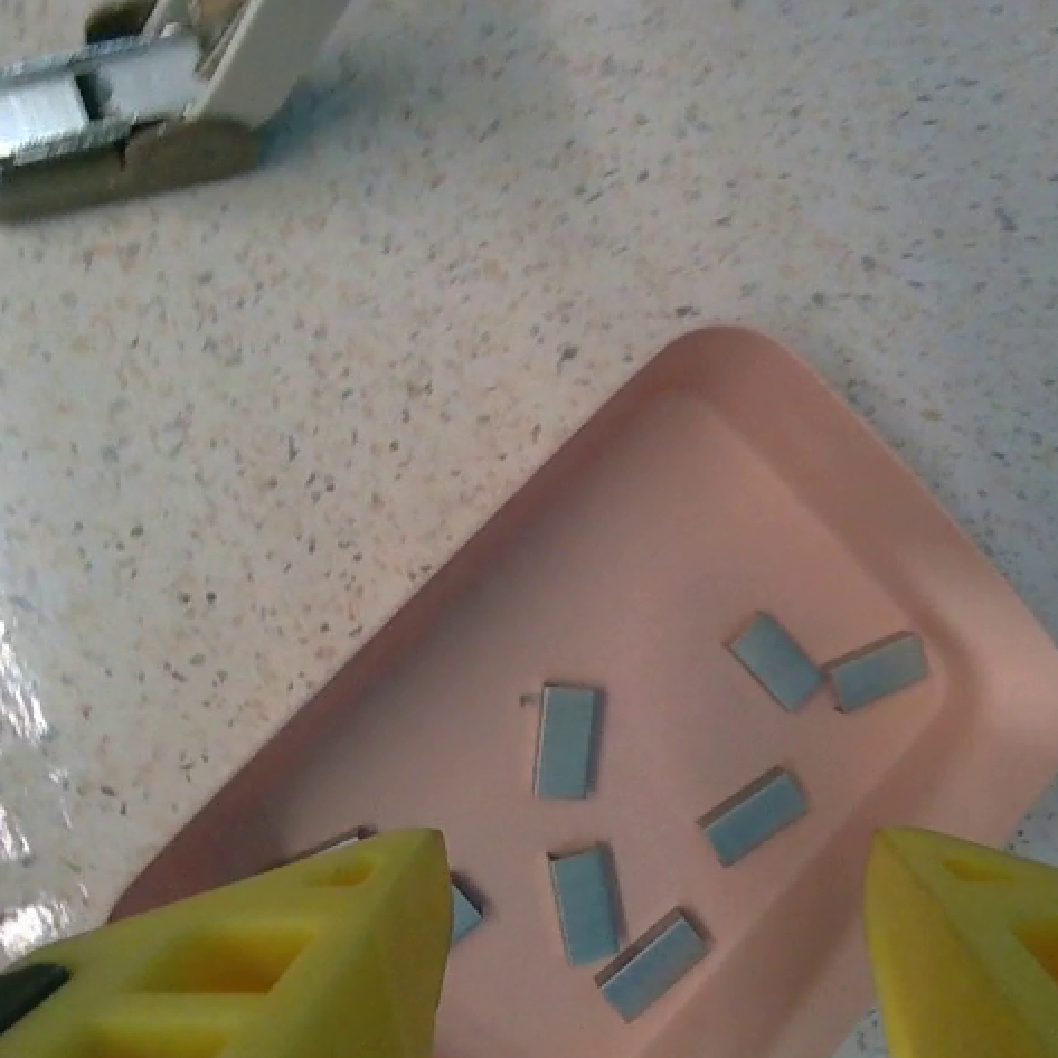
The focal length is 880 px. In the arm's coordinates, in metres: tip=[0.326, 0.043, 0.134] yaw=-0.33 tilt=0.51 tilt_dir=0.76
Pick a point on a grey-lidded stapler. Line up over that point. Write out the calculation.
Grey-lidded stapler: at (159, 106)
Spot straight below the gripper: (526, 685)
Error right in the picture ~ -0.074 m
Error up in the picture ~ 0.124 m
Picture right, in the arm's axes = (cos(yaw), sin(yaw)) = (cos(-0.33), sin(-0.33)) = (0.946, -0.324)
Picture up, in the arm's axes = (-sin(yaw), cos(yaw)) = (0.324, 0.946)
Move = error right * picture right + error up * picture up = -0.074 * (0.946, -0.324) + 0.124 * (0.324, 0.946) = (-0.030, 0.141) m
Goal = tip + move = (0.326, 0.043) + (-0.030, 0.141) = (0.296, 0.184) m
Distance to move = sqrt((-0.030)**2 + 0.141**2) = 0.144 m
Lined up before moving (within 0.02 m)? 0.144 >= 0.02, so no
